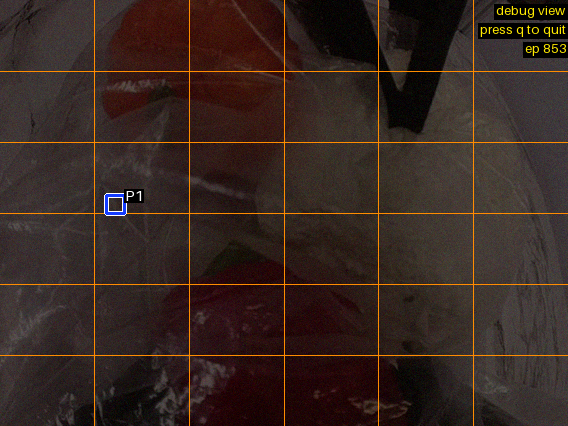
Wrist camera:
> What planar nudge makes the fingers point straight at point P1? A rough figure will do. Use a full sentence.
Aligning the claw with point P1 in the gripper's frame takes 63 millimetres left and 43 millimetres up.
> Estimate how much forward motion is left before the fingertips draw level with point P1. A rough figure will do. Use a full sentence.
The approach-axis offset between the TCP and point P1 is 36 millimetres.
